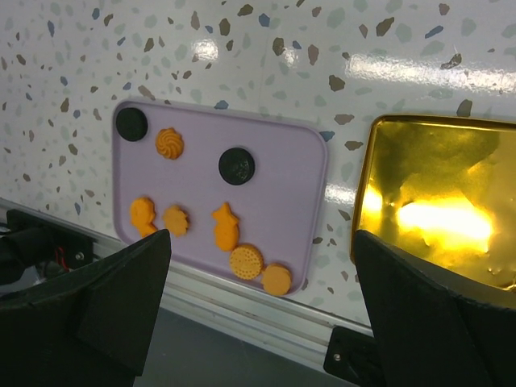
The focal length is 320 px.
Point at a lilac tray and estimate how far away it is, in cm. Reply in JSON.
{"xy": [275, 205], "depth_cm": 39.6}
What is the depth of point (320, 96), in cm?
35.0
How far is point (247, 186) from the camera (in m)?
0.40
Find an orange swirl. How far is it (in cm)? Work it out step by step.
Pixel: (169, 140)
Opposite edges: (169, 128), (169, 158)
Apparent size = 158 - 128 = 30 px
True size ≈ 3.9 cm
Distance = focal length · true size / apparent size = 320 · 3.9 / 30 = 41.6 cm
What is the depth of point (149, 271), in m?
0.12
